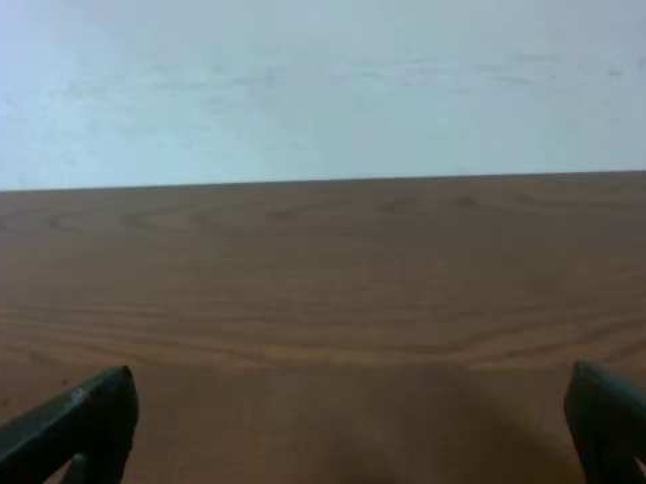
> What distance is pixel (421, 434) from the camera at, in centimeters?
Approx. 26.6 cm
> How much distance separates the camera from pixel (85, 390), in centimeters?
Approx. 8.2 cm
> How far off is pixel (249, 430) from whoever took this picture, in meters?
Approx. 0.282 m
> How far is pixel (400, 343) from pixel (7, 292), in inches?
Approx. 15.3 in
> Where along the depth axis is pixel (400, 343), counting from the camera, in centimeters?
Approx. 33.3 cm
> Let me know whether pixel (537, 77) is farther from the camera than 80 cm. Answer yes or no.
No
